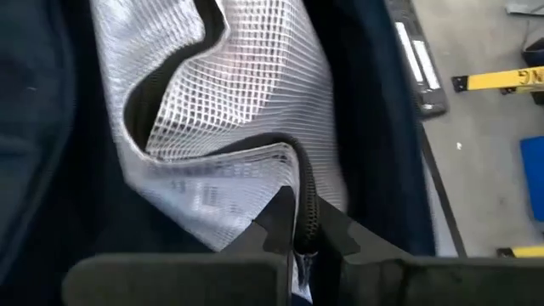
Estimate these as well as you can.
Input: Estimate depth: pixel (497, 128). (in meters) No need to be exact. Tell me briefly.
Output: The distance from the camera to pixel (497, 128) is 1.7 meters.
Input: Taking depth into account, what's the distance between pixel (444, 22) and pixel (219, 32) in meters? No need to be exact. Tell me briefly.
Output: Between pixel (444, 22) and pixel (219, 32), the distance is 2.0 meters.
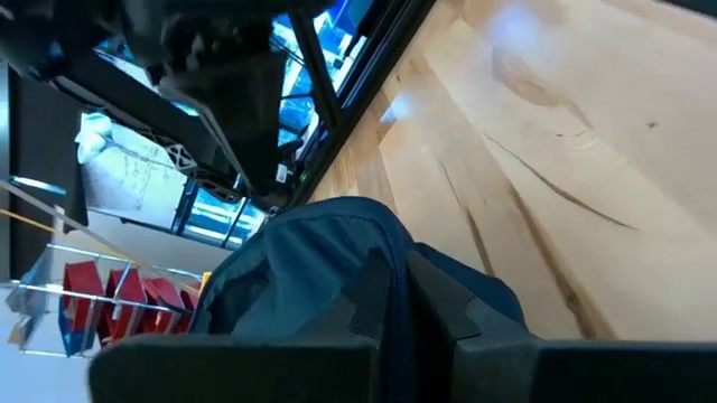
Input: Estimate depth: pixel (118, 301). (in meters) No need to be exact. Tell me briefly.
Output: The distance from the camera to pixel (118, 301) is 3.2 meters.
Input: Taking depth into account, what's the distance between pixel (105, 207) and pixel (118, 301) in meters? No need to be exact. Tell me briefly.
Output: Between pixel (105, 207) and pixel (118, 301), the distance is 1.2 meters.
